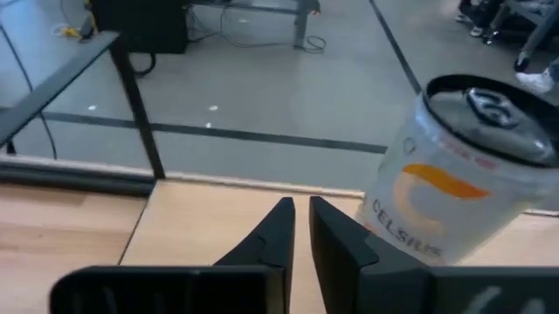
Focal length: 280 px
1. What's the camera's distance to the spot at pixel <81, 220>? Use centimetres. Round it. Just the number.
28
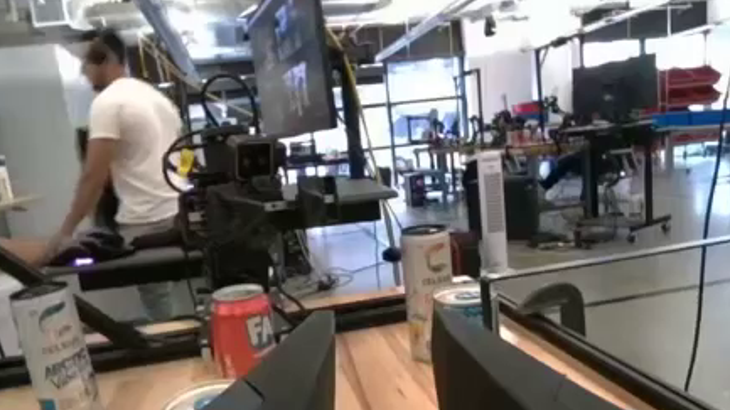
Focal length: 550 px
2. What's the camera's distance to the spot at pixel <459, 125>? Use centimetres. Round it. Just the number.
551
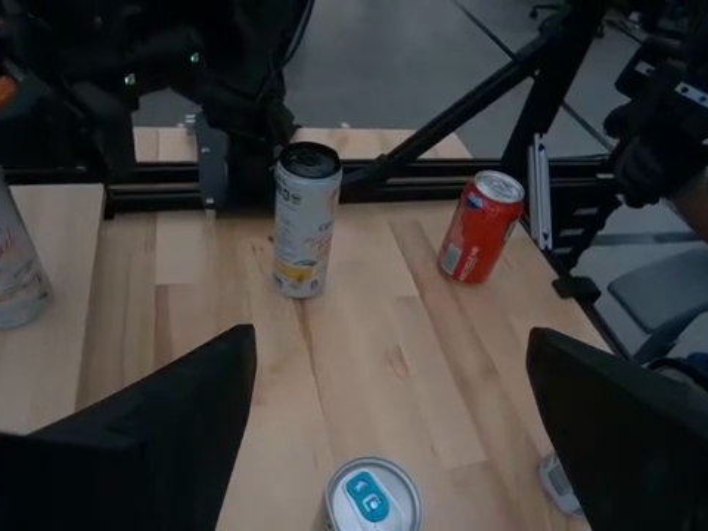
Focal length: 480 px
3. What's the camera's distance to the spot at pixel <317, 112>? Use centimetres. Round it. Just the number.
243
